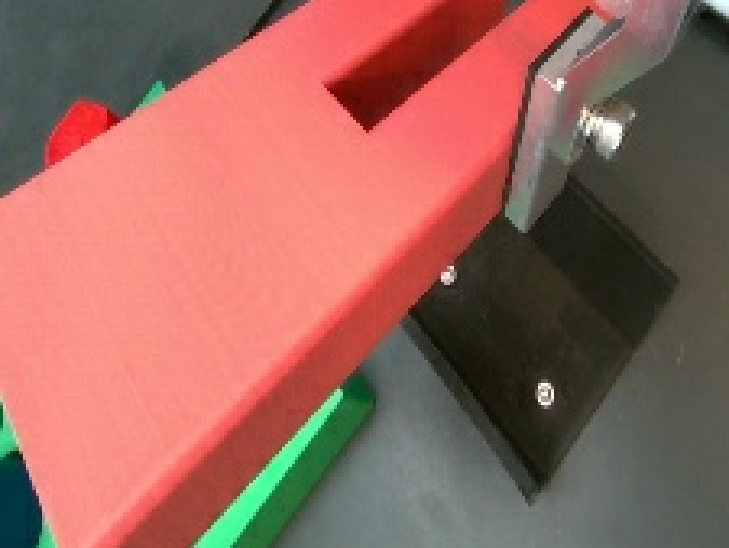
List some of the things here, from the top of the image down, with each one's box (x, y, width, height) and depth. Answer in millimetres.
1. small red block: [45, 101, 75, 64], 304 mm
2. black mounting plate: [411, 178, 266, 321], 288 mm

